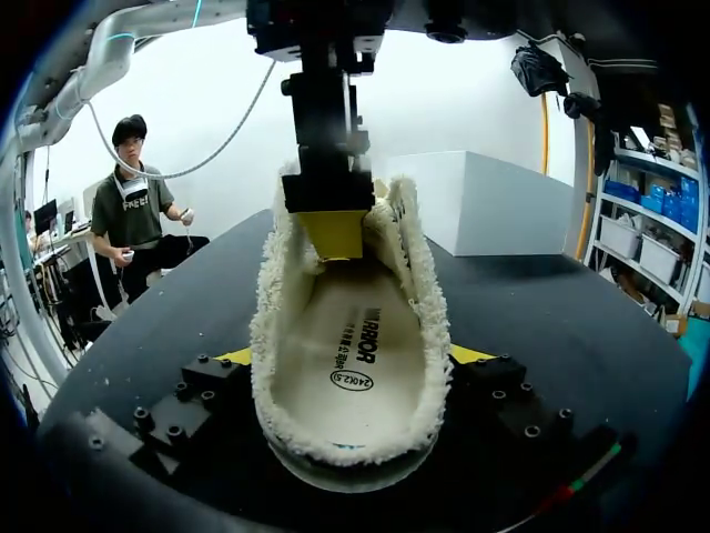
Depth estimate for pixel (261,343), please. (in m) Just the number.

0.068

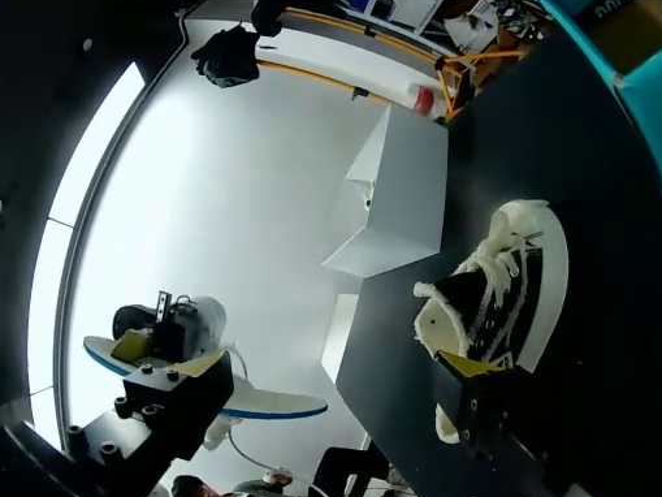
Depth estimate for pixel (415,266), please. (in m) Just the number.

0.521

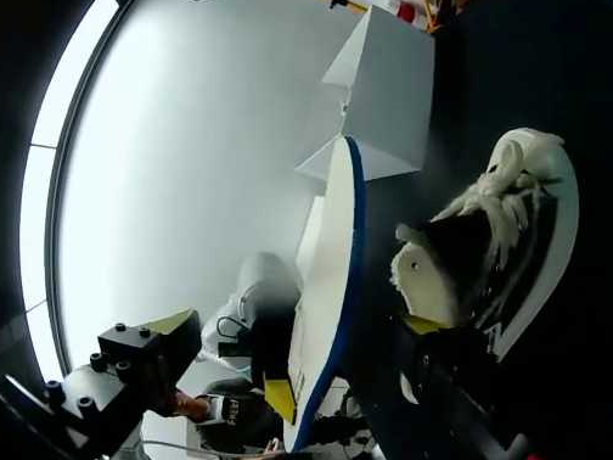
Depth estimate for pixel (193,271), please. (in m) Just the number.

1.542

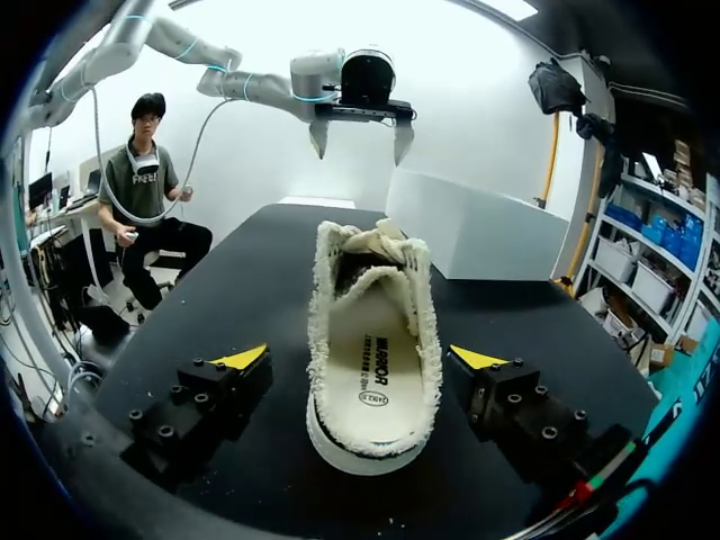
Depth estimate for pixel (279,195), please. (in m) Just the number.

1.474

